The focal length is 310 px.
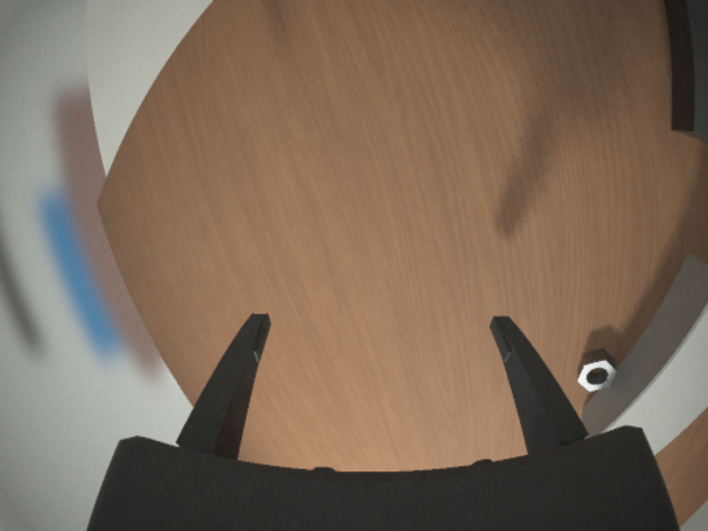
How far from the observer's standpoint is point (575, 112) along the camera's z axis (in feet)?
0.290

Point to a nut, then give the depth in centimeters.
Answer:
(600, 376), 11.6 centimeters

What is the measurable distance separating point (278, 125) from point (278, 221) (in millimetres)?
67

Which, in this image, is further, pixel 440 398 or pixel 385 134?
pixel 440 398

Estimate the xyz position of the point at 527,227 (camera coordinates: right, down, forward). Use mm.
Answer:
(77, -17, 120)

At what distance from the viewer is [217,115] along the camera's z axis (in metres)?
0.199

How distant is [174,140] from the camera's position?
0.807 feet

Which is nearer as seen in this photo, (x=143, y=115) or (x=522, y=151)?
(x=522, y=151)

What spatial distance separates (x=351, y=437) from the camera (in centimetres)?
28.0

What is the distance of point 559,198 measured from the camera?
10.7 cm

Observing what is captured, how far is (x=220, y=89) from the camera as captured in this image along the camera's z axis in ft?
0.612

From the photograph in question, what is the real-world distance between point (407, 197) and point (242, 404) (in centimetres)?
11.7

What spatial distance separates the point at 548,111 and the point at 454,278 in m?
0.093

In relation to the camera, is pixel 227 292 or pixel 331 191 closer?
pixel 331 191

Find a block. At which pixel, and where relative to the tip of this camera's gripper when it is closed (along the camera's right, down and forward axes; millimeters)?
(661, 368), offset (112, 19, -48)

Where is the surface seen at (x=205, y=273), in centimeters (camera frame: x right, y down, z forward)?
(-16.2, 0.8, 30.6)

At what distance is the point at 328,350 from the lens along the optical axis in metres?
0.235

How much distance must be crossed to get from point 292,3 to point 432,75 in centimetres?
9.9

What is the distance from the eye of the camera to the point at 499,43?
9.3 cm
